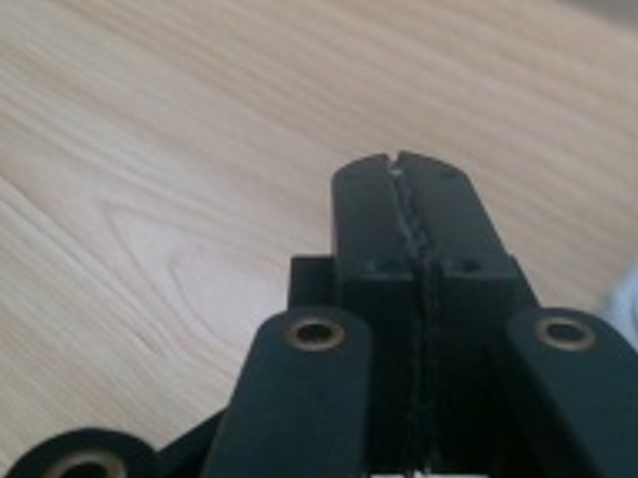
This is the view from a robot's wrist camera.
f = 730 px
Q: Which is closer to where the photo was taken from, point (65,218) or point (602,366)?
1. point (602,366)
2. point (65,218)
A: 1.
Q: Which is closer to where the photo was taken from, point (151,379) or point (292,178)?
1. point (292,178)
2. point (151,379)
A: 2.
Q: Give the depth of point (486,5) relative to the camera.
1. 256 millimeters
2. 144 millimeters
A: 1.
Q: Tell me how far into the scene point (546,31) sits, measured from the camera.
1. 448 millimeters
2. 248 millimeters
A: 2.
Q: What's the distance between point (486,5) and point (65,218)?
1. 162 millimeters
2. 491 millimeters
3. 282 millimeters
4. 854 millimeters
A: 1.
